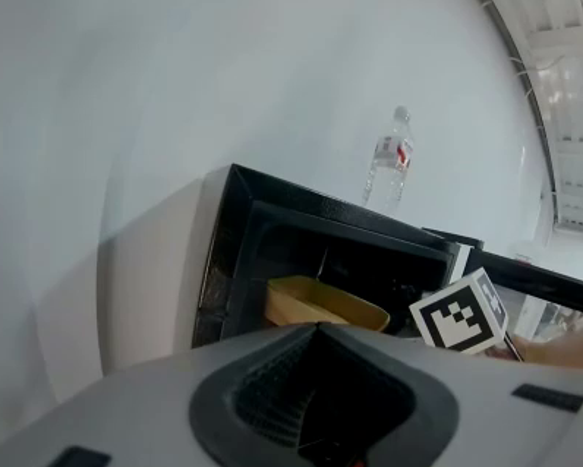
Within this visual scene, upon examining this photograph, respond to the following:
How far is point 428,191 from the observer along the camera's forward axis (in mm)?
776

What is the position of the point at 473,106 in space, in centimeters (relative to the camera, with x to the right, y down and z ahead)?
(93.7, -65.4, 81.6)

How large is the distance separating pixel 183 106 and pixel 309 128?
30.1cm

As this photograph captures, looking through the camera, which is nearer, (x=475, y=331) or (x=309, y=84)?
(x=475, y=331)

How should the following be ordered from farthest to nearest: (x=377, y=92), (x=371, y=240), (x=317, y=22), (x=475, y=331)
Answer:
(x=377, y=92) > (x=317, y=22) > (x=371, y=240) > (x=475, y=331)

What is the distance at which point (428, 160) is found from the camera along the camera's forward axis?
73.7cm

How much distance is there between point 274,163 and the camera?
512mm

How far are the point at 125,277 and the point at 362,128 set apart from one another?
0.726 m

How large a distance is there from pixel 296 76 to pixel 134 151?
41.0cm

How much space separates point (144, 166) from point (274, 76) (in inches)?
13.97

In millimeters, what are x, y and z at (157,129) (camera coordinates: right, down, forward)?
(-278, -207, 391)

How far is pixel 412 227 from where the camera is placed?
0.244m

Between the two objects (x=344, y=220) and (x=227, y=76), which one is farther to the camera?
(x=227, y=76)

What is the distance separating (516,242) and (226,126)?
2.757m

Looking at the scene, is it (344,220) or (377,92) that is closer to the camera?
(344,220)

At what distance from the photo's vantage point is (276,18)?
406 mm

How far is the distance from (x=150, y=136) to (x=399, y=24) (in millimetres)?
877

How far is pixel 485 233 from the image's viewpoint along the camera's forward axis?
116.2 centimetres

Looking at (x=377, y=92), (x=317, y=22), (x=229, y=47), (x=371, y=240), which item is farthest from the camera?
(x=377, y=92)

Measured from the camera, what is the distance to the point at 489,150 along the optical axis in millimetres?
974

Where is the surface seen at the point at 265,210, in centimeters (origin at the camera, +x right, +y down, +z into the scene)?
(-1.9, -1.7, 16.0)

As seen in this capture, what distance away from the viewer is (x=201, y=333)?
0.163 metres

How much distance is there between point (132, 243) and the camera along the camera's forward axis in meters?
0.427
